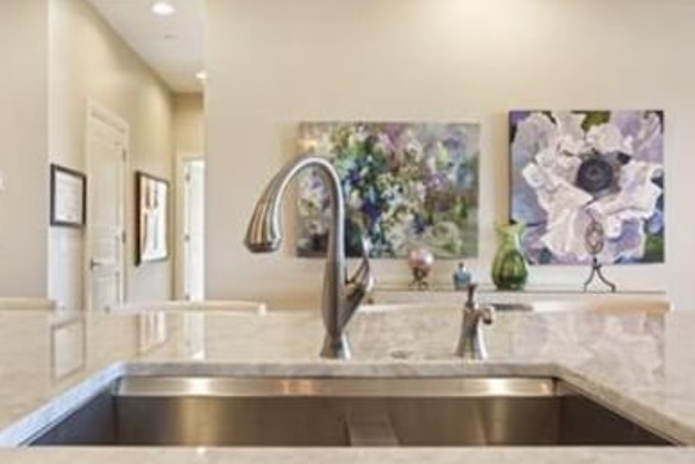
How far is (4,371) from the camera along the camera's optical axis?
3.45 feet

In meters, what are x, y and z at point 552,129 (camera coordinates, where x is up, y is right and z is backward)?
(0.62, 1.24, -4.27)

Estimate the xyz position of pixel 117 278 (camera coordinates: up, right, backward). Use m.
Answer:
(-0.39, -1.93, -5.64)

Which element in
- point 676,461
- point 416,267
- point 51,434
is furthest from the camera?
point 416,267

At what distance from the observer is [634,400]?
93cm

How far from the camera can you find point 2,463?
0.61 m

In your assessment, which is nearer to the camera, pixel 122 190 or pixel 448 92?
pixel 448 92

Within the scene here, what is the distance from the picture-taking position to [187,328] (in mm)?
1582

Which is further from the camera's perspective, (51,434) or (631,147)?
(631,147)

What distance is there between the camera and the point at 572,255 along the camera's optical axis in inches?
169

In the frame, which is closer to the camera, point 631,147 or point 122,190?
point 631,147

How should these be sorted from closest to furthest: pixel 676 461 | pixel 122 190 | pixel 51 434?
pixel 676 461
pixel 51 434
pixel 122 190

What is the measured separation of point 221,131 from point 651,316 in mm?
2903

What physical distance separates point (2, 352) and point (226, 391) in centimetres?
44

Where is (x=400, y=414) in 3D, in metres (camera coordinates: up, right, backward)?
(-0.31, 0.09, -1.19)

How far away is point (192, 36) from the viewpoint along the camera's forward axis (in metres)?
5.81

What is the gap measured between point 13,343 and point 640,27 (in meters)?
4.13

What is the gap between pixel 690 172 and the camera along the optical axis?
14.3 feet

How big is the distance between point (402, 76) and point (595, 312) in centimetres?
249

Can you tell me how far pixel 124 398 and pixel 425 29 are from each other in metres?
3.58

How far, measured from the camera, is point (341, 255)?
4.08ft

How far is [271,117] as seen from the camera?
4.21 metres

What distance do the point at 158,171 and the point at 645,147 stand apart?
478 cm
